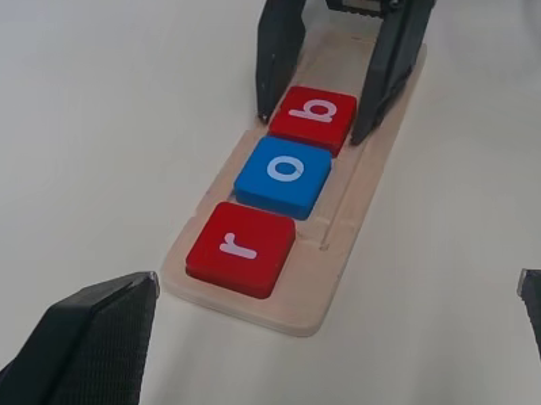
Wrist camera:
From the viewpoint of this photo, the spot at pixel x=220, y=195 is 20.7 centimeters away.
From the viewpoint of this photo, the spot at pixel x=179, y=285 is 18.2 centimeters away.
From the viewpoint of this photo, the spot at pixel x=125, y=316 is 8.8 centimeters away.
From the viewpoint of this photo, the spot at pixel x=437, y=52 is 26.4 centimeters away.
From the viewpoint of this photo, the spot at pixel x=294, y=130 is 21.9 centimeters away.
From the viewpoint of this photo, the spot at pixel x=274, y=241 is 18.4 centimeters away.
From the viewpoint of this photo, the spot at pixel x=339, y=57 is 26.0 centimeters away.
